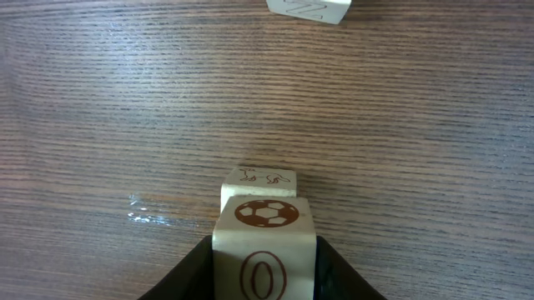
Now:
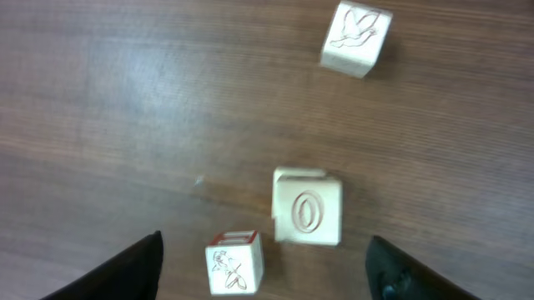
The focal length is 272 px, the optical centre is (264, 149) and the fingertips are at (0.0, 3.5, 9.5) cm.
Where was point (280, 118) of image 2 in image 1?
[228, 100]
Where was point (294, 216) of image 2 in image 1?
[244, 285]
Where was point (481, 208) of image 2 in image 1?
[515, 194]
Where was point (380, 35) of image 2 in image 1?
out of view
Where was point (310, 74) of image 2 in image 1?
[261, 28]
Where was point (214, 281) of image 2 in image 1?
out of view
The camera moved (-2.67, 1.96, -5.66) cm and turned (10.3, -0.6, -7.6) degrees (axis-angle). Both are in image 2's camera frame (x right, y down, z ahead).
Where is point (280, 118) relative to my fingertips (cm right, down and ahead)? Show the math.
Same point in image 1: (228, 100)
Lens distortion: small
Without the rotation = (228, 100) rotated by (-10.3, 0.6, 7.6) degrees = (235, 145)
Disparity in x = 235 - 280 = -45 px
Pixels from centre = 235 - 264 = -29 px
Depth = (focal length · move right - pixels from centre · move ahead) / disparity = (272 · (-2.67) - (-29) · (-5.66)) / (-45) = (-726.24 - 164.14) / (-45) = -890.38 / (-45) = 19.8 cm
Right of the camera = (x - centre x) · depth / focal length = (280 - 264) · 19.8 / 272 = 1.2 cm
Down from the camera = (y - centre y) · depth / focal length = (118 - 149) · 19.8 / 272 = -2.3 cm
From the fingertips = (right, down, depth) - fingertips = (1.2, -2.3, 19.8) - (0.0, 3.5, 9.5) = (1.2, -5.8, 10.3) cm
If I closed now, would that point be between the fingertips? no
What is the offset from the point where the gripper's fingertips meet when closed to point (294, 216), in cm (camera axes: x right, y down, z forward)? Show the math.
Same point in image 1: (244, 285)
Lens distortion: small
Without the rotation = (244, 285) rotated by (-10.3, 0.6, 7.6) degrees = (221, 348)
Disparity in y = 348 - 216 = 132 px
Pixels from centre = 348 - 149 = 199 px
Depth = (focal length · move down - pixels from centre · move ahead) / disparity = (272 · 1.96 - 199 · (-5.66)) / 132 = (533.12 - (-1126.34)) / 132 = 1659.46 / 132 = 12.6 cm
Right of the camera = (x - centre x) · depth / focal length = (294 - 264) · 12.6 / 272 = 1.4 cm
Down from the camera = (y - centre y) · depth / focal length = (216 - 149) · 12.6 / 272 = 3.1 cm
From the fingertips = (right, down, depth) - fingertips = (1.4, 3.1, 12.6) - (0.0, 3.5, 9.5) = (1.4, -0.4, 3.1) cm
If I closed now, would that point be between the fingertips? no
